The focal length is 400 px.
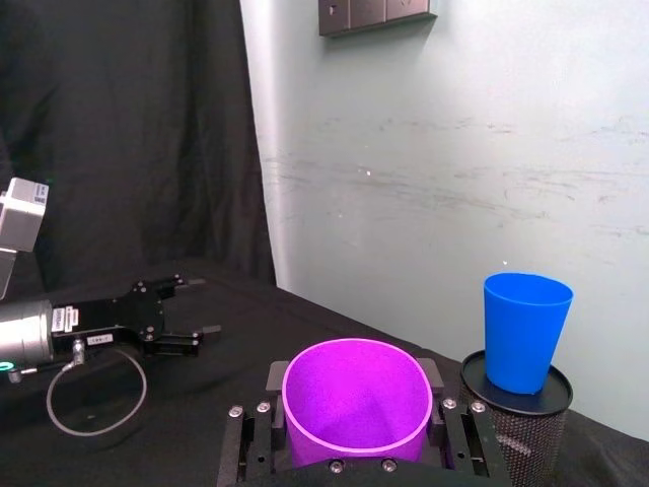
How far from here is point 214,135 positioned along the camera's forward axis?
964mm

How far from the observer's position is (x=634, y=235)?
1.941ft

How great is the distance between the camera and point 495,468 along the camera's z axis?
115 mm

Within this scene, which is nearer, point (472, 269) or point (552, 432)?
point (552, 432)

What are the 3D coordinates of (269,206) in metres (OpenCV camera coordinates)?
(-0.155, -0.107, 1.139)

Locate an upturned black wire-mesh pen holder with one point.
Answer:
[512, 422]

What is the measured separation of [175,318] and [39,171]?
1.308ft

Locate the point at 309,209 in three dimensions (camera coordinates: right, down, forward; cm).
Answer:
(-3.7, -9.1, 106.0)

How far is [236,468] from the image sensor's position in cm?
11.7

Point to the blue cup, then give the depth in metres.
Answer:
(524, 330), 0.287 metres

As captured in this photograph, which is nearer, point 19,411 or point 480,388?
point 480,388

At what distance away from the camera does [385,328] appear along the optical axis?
38.74 inches

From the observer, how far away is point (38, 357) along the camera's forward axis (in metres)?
0.350

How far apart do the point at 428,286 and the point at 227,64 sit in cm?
68.5

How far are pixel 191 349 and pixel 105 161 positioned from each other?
0.574 m

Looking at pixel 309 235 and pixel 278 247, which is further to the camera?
pixel 278 247

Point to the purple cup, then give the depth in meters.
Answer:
[353,398], 0.166 meters

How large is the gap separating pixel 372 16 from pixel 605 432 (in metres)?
0.741

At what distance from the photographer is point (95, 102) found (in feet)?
2.510

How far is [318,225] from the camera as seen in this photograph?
1054 millimetres
